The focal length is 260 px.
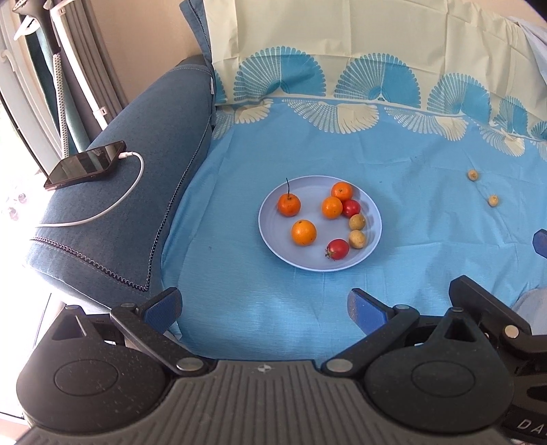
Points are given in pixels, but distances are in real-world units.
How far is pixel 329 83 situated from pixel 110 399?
735mm

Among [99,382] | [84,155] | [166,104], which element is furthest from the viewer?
[166,104]

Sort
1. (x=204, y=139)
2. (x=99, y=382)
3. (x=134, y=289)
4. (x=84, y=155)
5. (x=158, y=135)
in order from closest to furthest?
(x=99, y=382) → (x=134, y=289) → (x=84, y=155) → (x=158, y=135) → (x=204, y=139)

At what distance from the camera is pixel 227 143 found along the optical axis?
544 mm

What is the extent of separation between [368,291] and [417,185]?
0.256 metres

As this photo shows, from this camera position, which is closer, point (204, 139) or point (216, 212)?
point (216, 212)

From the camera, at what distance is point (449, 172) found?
1.462 feet

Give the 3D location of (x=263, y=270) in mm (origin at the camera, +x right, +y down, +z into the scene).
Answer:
(-4, 59, 358)

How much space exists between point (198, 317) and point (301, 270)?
0.157 m

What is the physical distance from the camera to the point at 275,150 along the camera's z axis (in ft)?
1.726

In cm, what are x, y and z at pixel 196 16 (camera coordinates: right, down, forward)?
(-20.2, -60.3, 51.7)

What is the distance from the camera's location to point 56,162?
2.466 ft

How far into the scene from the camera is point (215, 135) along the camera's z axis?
617 mm

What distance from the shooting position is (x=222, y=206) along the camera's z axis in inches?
17.53

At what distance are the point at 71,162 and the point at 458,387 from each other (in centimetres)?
48.5

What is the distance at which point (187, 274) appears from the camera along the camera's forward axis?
36.5cm

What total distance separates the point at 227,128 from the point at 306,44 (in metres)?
0.312

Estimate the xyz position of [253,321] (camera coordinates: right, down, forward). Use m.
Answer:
(-0.017, 0.121, 0.315)

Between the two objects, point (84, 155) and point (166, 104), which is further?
point (166, 104)

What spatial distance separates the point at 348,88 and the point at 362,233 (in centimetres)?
47.1

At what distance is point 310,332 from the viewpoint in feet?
0.976

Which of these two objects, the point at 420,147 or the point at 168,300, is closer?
the point at 168,300

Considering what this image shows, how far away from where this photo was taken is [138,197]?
1.076 feet
